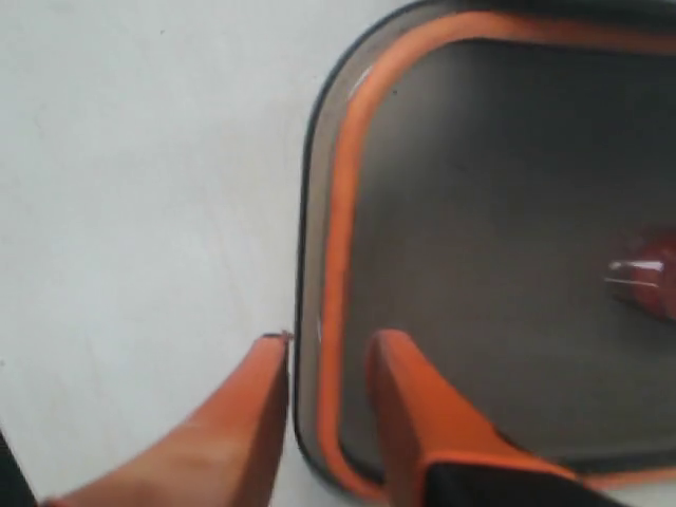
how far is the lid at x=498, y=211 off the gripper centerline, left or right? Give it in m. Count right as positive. +0.058
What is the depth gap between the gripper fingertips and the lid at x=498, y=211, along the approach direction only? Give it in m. 0.072
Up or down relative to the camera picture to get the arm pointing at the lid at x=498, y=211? up
